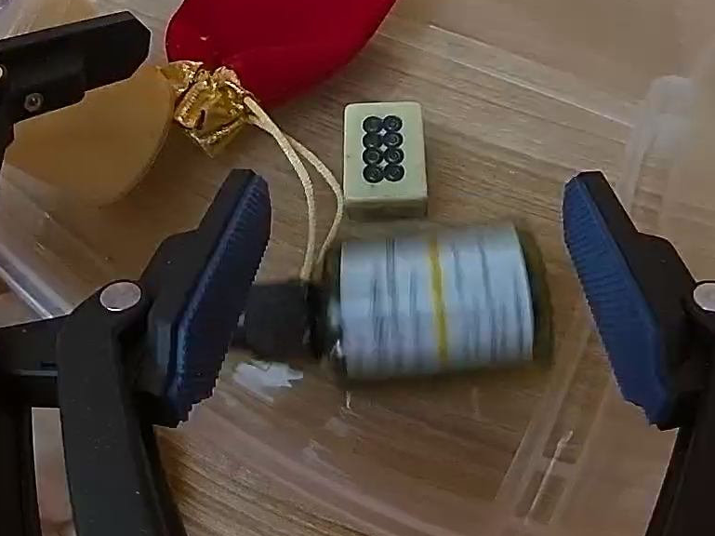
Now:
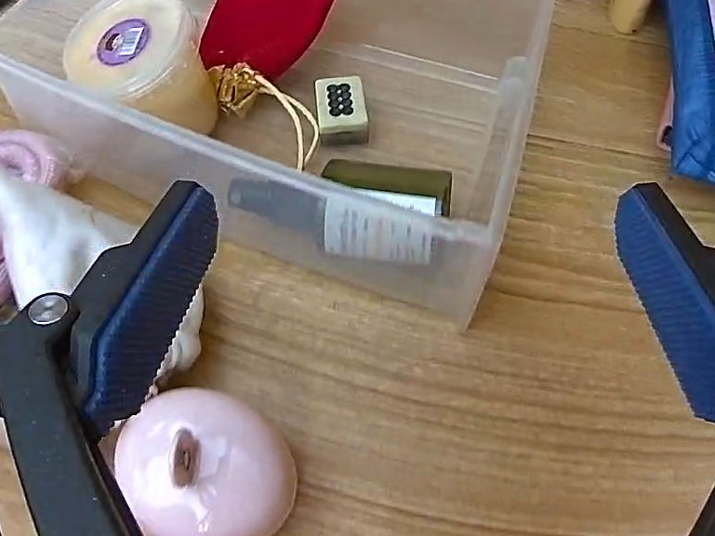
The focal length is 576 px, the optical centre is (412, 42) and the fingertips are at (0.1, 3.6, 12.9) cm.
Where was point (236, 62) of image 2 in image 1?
[220, 65]
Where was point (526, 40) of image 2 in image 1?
[694, 53]
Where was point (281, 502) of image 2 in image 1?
out of view
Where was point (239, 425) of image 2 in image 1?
out of view
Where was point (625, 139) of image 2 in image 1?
out of view
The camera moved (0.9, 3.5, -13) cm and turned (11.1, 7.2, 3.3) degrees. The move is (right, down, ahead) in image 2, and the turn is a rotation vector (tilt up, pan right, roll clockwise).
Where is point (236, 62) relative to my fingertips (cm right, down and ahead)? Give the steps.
Same point in image 1: (220, 65)
Lens distortion: small
Without the rotation = (220, 65) rotated by (-11.1, -7.2, -3.3) degrees = (133, 198)
Shift in y = 198 − 62 = 136 px
Pixels from centre = 198 − 42 = 156 px
Depth = (focal length × move down − pixels from centre × move ahead) / shift = (576 × 3.5 − 156 × (-13)) / 136 = (2016 − (-2028)) / 136 = 4044 / 136 = 29.7 cm
Right of the camera ≈ -9.4 cm
Down from the camera ≈ 1.1 cm
Offset = (right, down, depth) − fingertips = (-9.4, 1.1, 29.7) − (0.1, 3.6, 12.9) = (-9.5, -2.5, 16.8) cm
Would the fingertips close on that exact spot? no
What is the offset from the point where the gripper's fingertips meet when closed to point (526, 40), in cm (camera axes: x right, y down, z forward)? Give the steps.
Same point in image 1: (694, 53)
Lens distortion: large, but it has little effect on this depth
Without the rotation = (694, 53) rotated by (-11.1, -7.2, -3.3) degrees = (617, 149)
Shift in y = 149 − 40 = 109 px
Pixels from centre = 149 − 42 = 107 px
Depth = (focal length × move down − pixels from centre × move ahead) / shift = (576 × 3.5 − 107 × (-13)) / 109 = (2016 − (-1391)) / 109 = 3407 / 109 = 31.3 cm
Right of the camera = (x − centre x) × depth / focal length = (526 − 412) × 31.3 / 576 = 6.2 cm
Down from the camera = (y − centre y) × depth / focal length = (40 − 42) × 31.3 / 576 = -0.1 cm
Offset = (right, down, depth) − fingertips = (6.2, -0.1, 31.3) − (0.1, 3.6, 12.9) = (6.1, -3.7, 18.4) cm
Would the fingertips close on that exact spot? no
